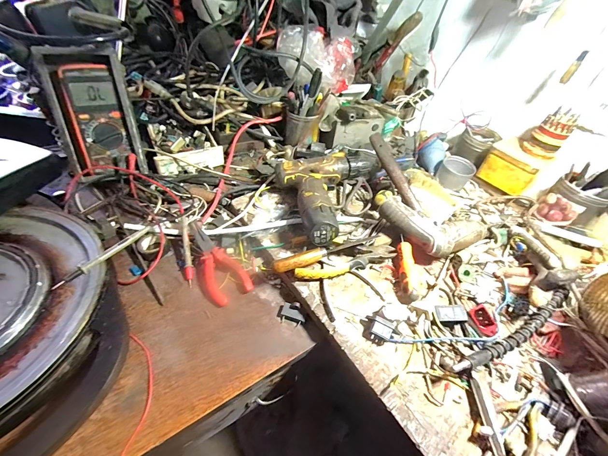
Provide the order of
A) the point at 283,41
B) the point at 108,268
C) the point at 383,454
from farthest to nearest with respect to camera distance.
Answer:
the point at 383,454
the point at 283,41
the point at 108,268

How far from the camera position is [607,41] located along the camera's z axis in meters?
0.458

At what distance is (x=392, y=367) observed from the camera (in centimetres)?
34.2

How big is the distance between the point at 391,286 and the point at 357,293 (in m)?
0.055

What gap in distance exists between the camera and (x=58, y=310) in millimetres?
333

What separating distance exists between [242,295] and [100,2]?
72.0 cm

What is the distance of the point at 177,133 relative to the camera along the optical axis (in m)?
0.622

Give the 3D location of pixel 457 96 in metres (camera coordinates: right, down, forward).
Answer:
(0.377, -0.323, 0.685)

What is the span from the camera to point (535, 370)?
352mm

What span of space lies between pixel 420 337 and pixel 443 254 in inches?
5.17

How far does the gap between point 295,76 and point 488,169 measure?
458mm

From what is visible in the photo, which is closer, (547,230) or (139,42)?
(547,230)

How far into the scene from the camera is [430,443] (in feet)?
0.961

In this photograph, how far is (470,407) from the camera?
12.52 inches

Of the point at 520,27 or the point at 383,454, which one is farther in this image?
the point at 383,454

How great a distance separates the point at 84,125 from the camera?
48.3 centimetres

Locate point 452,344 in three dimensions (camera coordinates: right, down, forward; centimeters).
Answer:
(19.3, 15.1, 36.2)

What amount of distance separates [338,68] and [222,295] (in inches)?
21.74

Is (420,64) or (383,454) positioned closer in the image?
(420,64)

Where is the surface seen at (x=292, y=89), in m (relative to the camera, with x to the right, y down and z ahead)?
(-0.025, -0.306, 0.618)

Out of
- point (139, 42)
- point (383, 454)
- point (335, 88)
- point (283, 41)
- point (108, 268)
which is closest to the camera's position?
point (108, 268)

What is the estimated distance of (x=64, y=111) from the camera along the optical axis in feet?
1.500

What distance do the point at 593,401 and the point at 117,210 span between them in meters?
0.728
